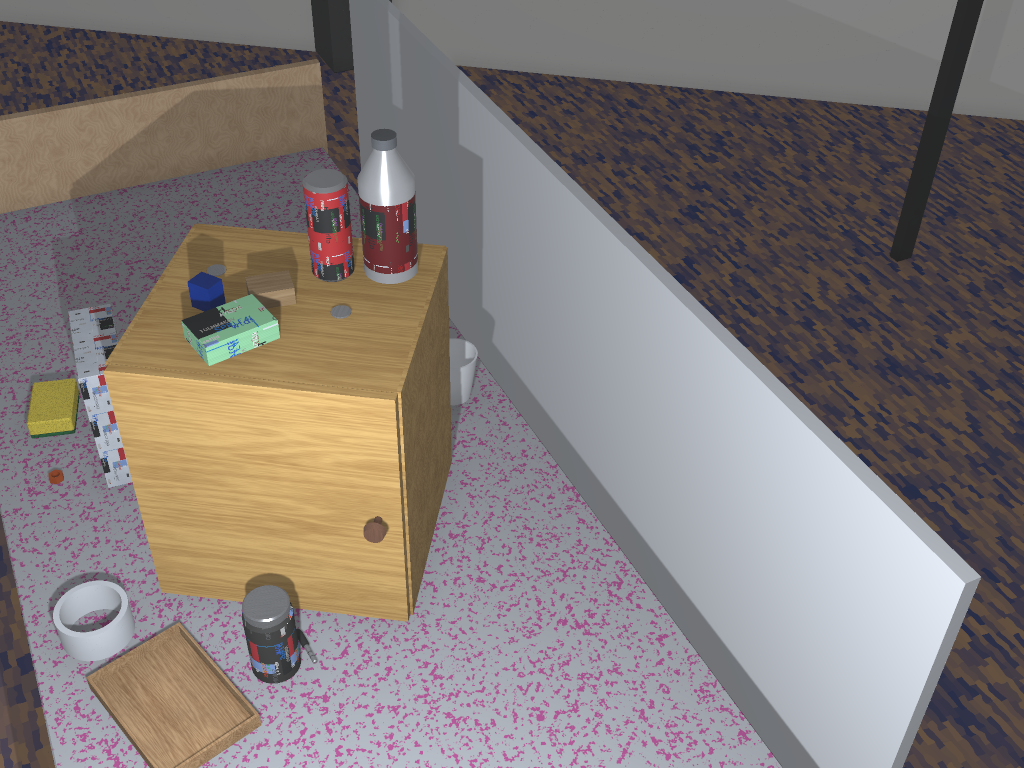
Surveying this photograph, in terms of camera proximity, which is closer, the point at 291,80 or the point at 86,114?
the point at 86,114

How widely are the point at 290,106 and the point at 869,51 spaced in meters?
2.480

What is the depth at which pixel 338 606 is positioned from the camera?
5.031ft

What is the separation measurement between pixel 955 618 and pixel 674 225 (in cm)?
252.7

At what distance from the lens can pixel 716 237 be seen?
3547mm

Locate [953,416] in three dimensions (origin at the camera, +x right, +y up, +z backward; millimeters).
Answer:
(1102, -81, -2933)

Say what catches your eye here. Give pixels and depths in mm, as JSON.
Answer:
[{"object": "can", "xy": [328, 224], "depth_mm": 1404}, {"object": "bottle", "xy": [388, 212], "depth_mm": 1396}]

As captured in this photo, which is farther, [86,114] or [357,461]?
[86,114]

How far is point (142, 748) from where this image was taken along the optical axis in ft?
4.469

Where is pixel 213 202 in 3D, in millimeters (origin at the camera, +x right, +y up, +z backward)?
(-592, 360, -2330)

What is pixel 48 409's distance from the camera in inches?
70.83

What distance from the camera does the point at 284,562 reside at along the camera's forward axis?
1491 mm

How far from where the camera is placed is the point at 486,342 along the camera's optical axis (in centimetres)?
217.7

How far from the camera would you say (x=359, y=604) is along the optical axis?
1525 mm

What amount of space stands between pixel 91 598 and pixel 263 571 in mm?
231

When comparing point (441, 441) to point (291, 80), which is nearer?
point (441, 441)

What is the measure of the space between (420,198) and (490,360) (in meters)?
0.365

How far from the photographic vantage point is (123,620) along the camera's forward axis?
1.479 meters
